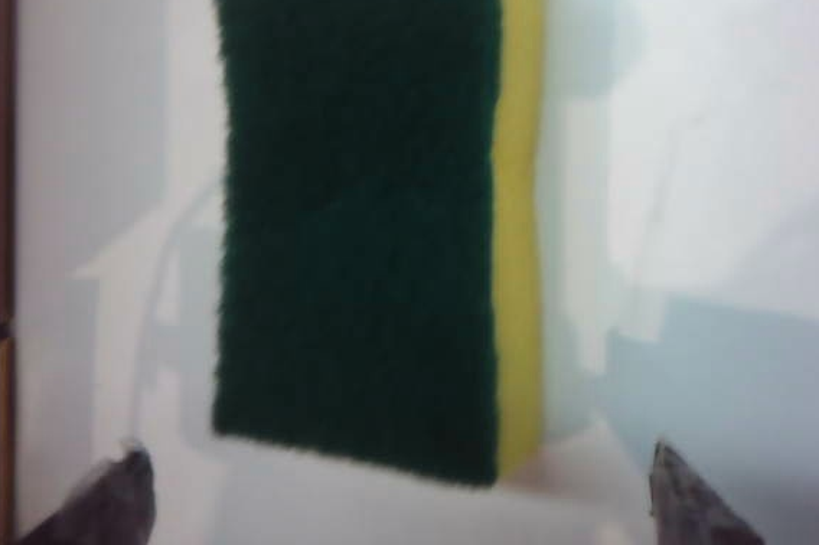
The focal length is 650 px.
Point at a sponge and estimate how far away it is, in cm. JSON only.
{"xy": [381, 274], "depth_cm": 13.9}
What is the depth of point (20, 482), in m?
0.241
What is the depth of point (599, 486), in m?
0.145
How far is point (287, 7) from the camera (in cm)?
14.9
